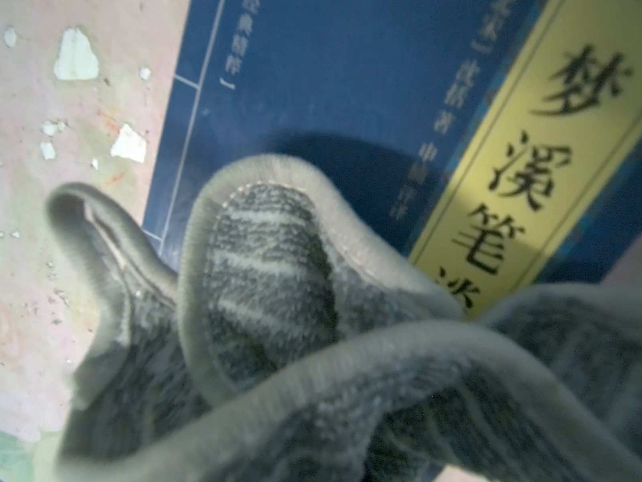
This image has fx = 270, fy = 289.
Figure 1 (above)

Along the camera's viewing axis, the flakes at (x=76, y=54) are 9.7 cm out.
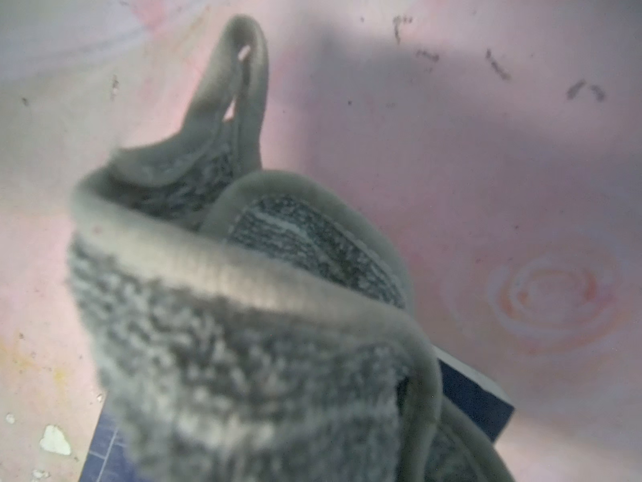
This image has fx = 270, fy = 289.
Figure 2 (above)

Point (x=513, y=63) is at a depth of 8.6 cm.
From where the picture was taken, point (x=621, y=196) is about 8.6 cm away.
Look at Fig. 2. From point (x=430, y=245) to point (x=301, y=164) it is 5.3 cm.
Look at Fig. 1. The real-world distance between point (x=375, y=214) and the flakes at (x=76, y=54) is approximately 12.3 cm.
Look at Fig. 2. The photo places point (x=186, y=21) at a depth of 10.1 cm.
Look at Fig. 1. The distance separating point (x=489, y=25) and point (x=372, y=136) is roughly 3.7 cm.
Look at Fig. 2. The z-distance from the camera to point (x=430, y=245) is 9.6 cm.
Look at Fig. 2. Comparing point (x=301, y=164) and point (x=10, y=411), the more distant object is point (x=10, y=411).
